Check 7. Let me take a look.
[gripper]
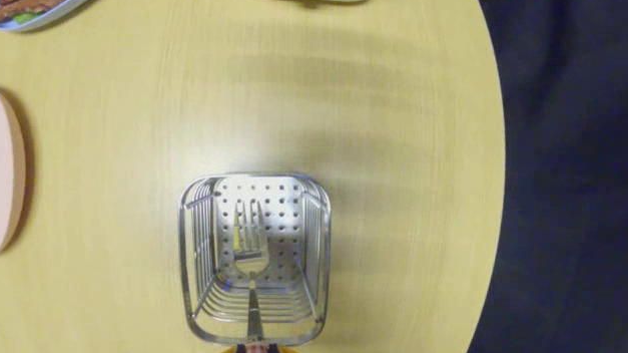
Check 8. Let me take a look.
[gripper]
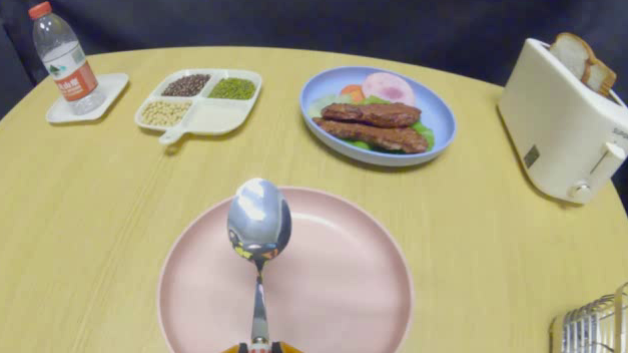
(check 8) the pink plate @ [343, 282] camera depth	25.7 centimetres
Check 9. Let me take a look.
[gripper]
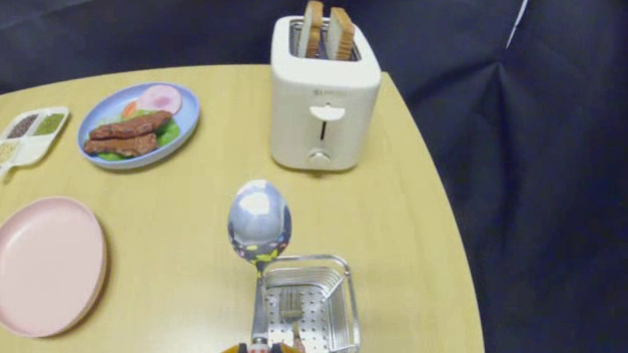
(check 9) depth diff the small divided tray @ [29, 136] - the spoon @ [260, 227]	26.3 centimetres
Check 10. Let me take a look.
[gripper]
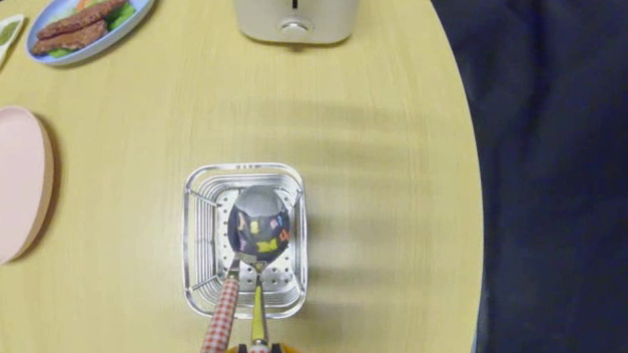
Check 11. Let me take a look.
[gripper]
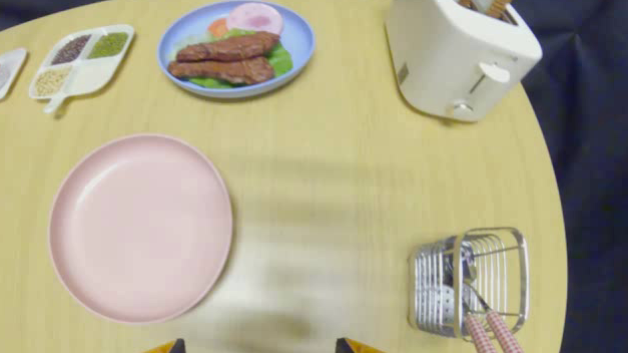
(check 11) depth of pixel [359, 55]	45.3 centimetres
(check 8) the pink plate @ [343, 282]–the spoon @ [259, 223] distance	12.7 centimetres
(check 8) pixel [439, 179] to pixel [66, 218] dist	43.4 centimetres
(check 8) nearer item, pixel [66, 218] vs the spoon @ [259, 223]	the spoon @ [259, 223]
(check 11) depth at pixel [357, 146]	38.1 centimetres
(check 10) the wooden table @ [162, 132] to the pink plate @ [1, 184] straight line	24.3 centimetres
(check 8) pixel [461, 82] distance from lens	56.7 centimetres
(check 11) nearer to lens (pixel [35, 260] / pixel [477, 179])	pixel [35, 260]
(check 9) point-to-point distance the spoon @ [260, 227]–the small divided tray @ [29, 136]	58.2 centimetres
